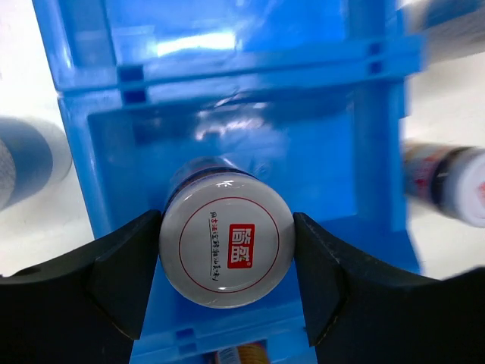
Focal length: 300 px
* **lens-to-spot at 392,100 distance:** 238 mm
* **deeper of the spot at 261,246 and the spot at 80,26:** the spot at 80,26
* **sensor-to-short silver-lidded jar at 225,250 distance:** 127 mm
* **closest to lens, the spot at 77,40 or the spot at 160,310:** the spot at 77,40
* **the spot at 67,101 range from camera:** 148 mm
